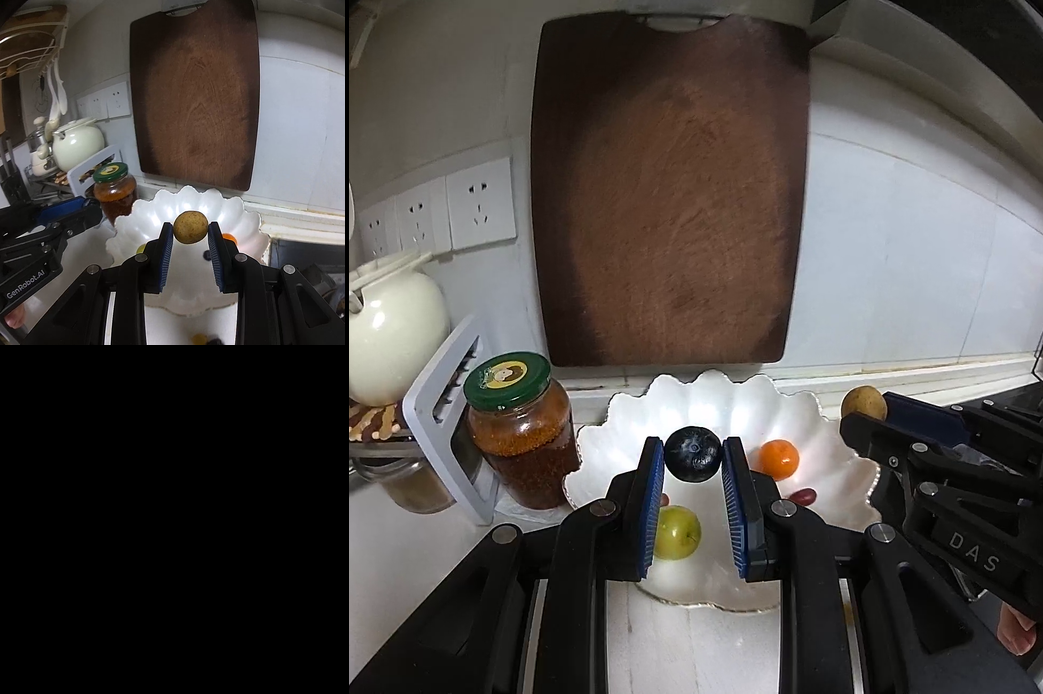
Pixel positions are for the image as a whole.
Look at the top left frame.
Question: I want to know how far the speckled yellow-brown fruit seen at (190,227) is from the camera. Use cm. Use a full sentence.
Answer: The z-distance from the camera to the speckled yellow-brown fruit seen at (190,227) is 11.2 centimetres.

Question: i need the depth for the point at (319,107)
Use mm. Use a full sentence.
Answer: From the lens, the point at (319,107) is about 188 millimetres away.

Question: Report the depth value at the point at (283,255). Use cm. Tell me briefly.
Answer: The point at (283,255) is at a depth of 23.9 centimetres.

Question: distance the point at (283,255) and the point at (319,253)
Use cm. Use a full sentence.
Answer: The segment joining the point at (283,255) and the point at (319,253) has a length of 9.7 centimetres.

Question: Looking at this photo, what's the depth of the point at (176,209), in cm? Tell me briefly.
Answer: The point at (176,209) is at a depth of 37.4 centimetres.

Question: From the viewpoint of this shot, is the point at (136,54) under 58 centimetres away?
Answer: Yes

